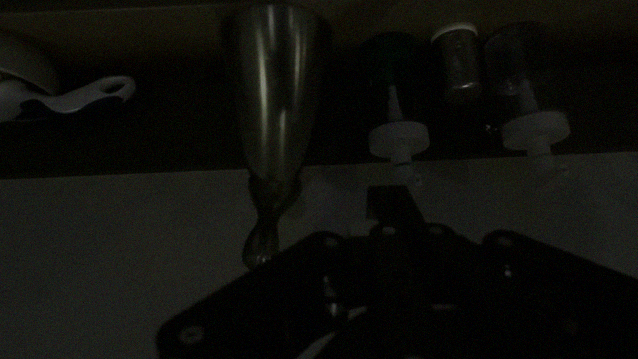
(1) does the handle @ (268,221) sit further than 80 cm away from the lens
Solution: no
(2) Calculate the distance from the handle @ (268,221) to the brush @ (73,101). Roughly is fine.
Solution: 24 cm
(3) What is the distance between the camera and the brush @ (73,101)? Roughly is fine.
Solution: 41 cm
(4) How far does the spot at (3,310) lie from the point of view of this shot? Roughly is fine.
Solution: 45 cm
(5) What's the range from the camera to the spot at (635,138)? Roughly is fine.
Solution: 49 cm
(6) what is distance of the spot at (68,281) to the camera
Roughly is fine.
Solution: 46 cm
